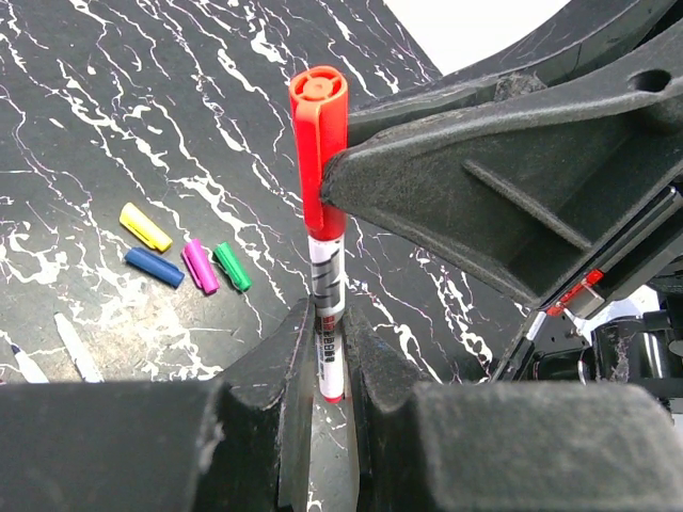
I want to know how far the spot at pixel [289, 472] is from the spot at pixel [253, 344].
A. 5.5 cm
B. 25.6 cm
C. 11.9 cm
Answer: B.
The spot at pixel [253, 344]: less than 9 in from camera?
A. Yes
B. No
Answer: B.
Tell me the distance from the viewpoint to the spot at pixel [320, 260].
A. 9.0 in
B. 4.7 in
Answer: B.
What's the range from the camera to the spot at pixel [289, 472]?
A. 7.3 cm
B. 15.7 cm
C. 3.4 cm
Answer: A.
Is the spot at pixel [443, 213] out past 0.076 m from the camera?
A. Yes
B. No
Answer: A.
